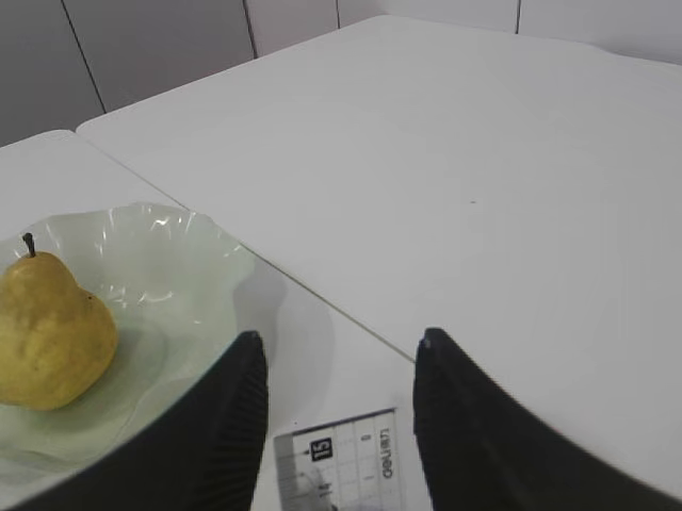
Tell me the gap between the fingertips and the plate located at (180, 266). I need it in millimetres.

282 millimetres

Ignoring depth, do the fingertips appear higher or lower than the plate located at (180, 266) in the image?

lower

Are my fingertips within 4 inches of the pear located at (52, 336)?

no

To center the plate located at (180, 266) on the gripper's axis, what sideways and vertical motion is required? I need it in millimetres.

109 millimetres to the left, then 103 millimetres down

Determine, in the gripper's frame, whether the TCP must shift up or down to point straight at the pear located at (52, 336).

down

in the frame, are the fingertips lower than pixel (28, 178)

yes

